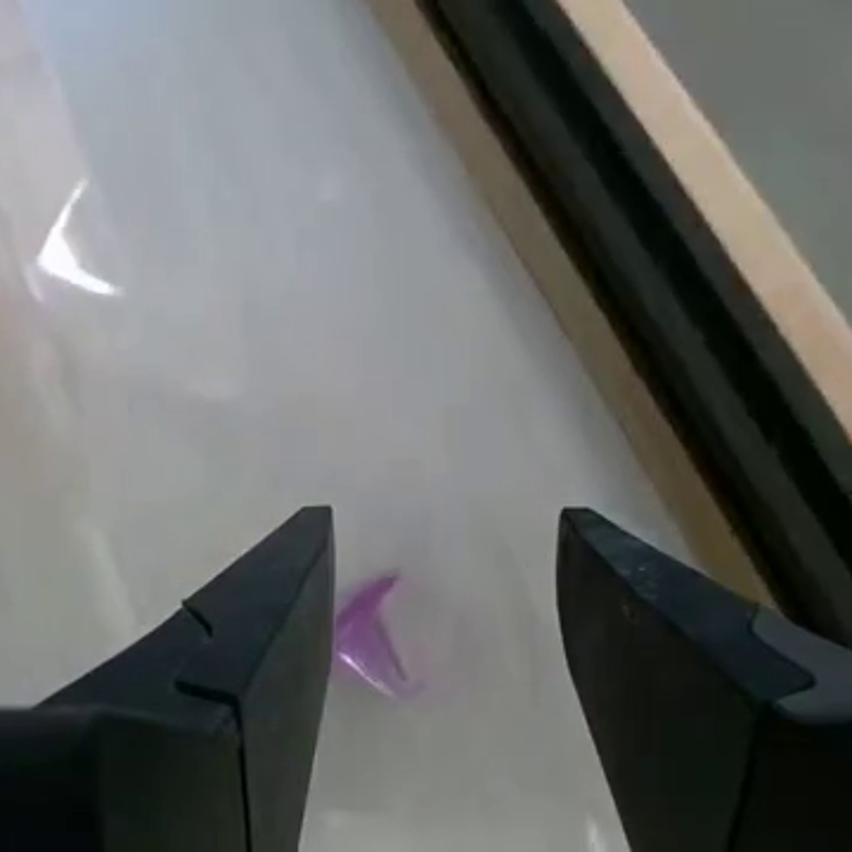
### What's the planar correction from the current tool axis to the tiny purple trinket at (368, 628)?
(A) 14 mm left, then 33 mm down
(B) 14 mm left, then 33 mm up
A

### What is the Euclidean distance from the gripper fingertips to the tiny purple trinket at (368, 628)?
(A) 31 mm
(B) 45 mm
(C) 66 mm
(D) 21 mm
B

